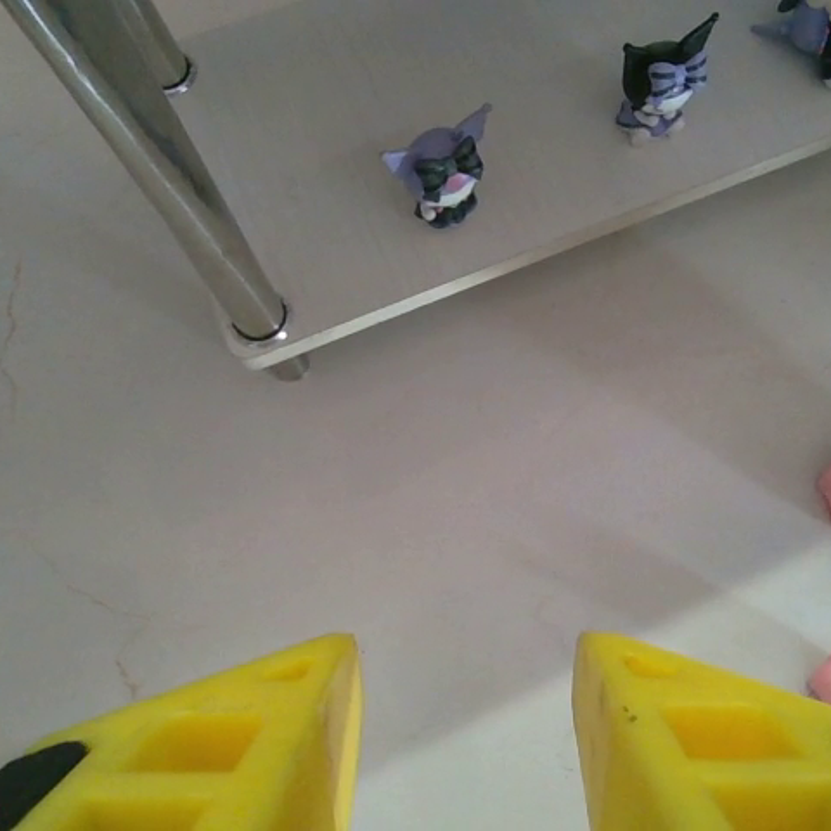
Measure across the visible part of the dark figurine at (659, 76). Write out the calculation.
Actual size: about 4.0 cm
Endpoints: (623, 73), (705, 81)
Size in the image = sqrt((705 - 623)^2 + (81 - 73)^2) = 82 px
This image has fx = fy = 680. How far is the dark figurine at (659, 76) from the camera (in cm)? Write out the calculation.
Distance from the camera = focal length * actual size / size in the image = 680 * 4.0 / 82 = 33.2 cm
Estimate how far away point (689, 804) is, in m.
0.054
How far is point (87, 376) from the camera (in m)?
0.394
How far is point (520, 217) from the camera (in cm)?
35.3
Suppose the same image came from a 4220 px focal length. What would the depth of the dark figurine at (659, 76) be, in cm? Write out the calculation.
Distance from the camera = focal length * actual size / size in the image = 4220 * 4.0 / 82 = 205.9 cm
